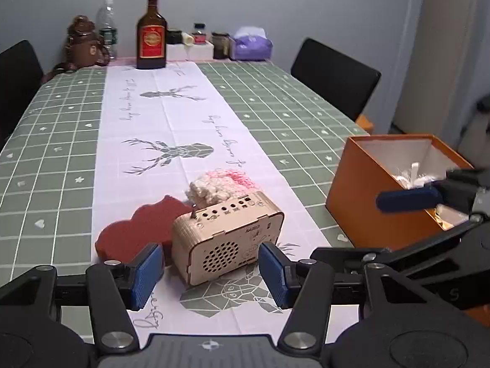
* **sensor-to-knit distance (millimetres):** 405
* **max dimension of the radio (millimetres):** 120
* **greater camera distance (the bench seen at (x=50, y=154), the radio):** bench
